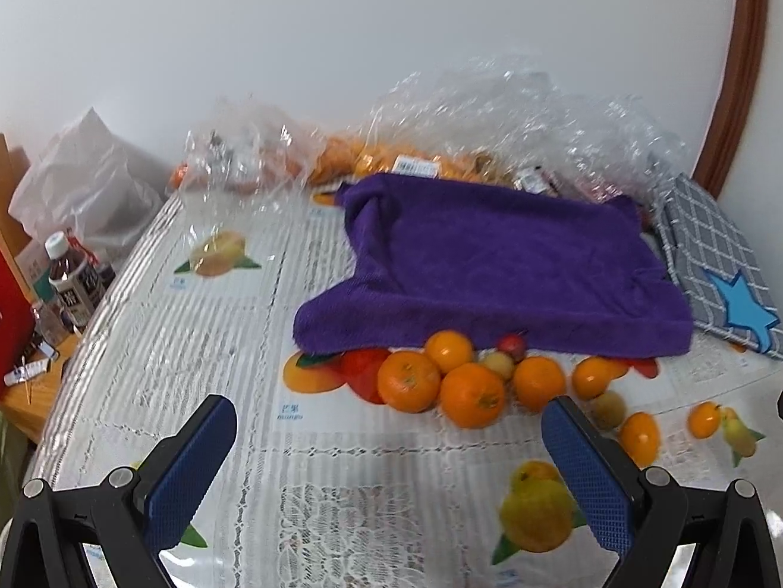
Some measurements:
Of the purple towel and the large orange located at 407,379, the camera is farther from the purple towel.
